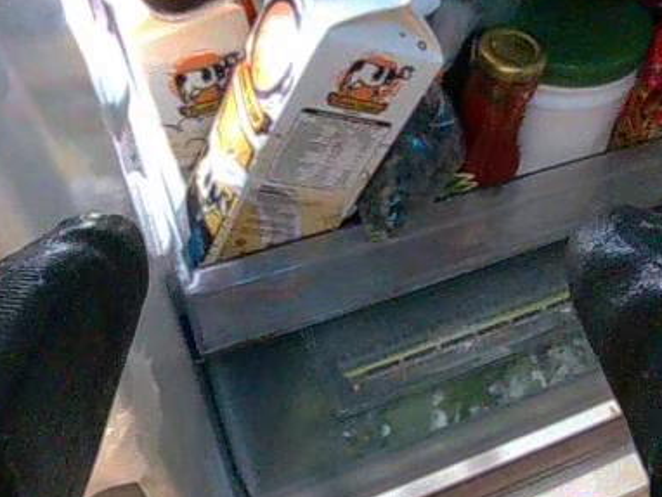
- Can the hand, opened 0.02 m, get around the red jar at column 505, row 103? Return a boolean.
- False
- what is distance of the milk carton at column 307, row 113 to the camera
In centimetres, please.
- 33.4 cm.
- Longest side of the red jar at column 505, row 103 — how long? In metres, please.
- 0.093 m.
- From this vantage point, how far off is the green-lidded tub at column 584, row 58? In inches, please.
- 15.9 in.
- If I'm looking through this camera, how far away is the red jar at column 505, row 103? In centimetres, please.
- 39.2 cm.
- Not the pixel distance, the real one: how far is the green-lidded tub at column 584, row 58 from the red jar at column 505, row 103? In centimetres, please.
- 5.8 cm.
